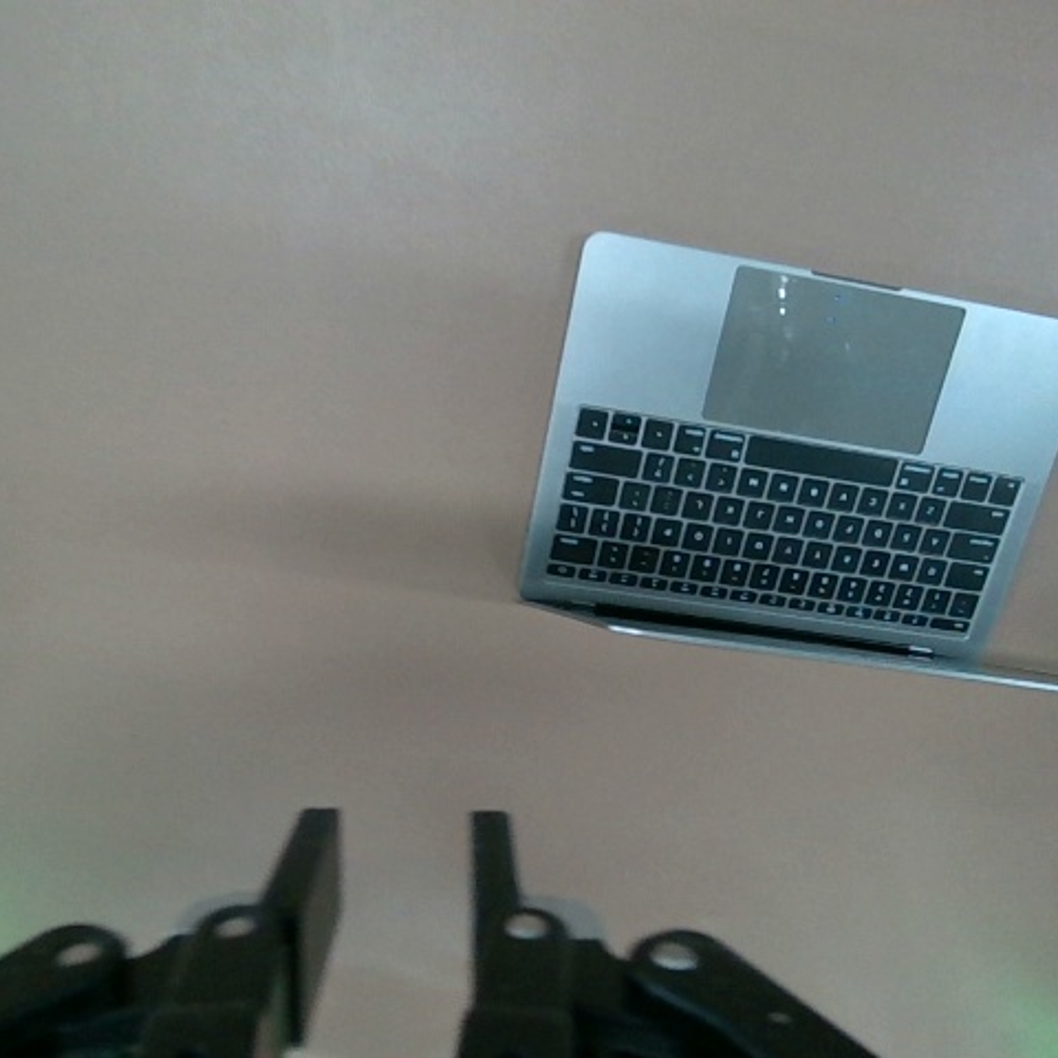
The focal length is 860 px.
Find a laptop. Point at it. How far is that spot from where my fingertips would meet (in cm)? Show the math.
Where the fingertips would meet: at (402, 861), depth ≈ 16.4 cm
Laptop: at (799, 461), depth ≈ 48.9 cm
Ahead = object depth - fingertip depth = 48.9 - 16.4 = 32.5 cm
Right of the fingertips ≈ 20.7 cm
Down from the fingertips ≈ -10.6 cm
Total distance = √(ahead² + right² + down²) = √(32.5² + 20.7² + (-10.6)²) = 40.0 cm
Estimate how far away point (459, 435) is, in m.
0.479
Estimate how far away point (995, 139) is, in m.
0.450
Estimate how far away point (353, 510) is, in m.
0.487
